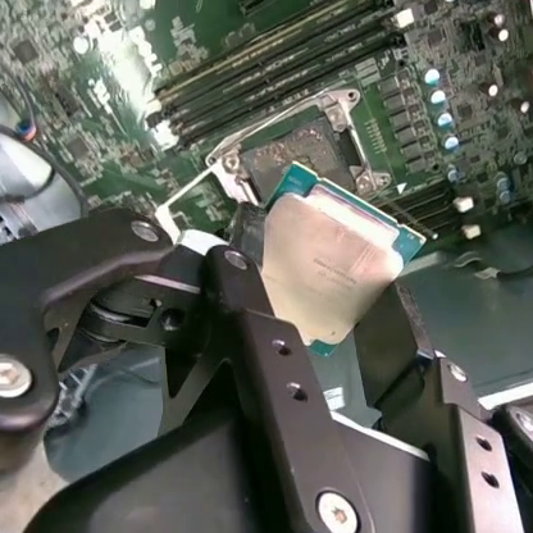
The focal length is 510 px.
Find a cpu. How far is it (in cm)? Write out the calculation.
Location: (329, 263)
Endpoints: (264, 229), (377, 297)
Size in pixels = √((377 - 264)² + (297 - 229)²) = 132 px
True size ≈ 4.0 cm
Distance = focal length · true size / size in pixels = 510 · 4.0 / 132 = 15.5 cm
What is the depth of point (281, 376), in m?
0.079
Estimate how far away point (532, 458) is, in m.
0.104
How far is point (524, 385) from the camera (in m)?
0.221
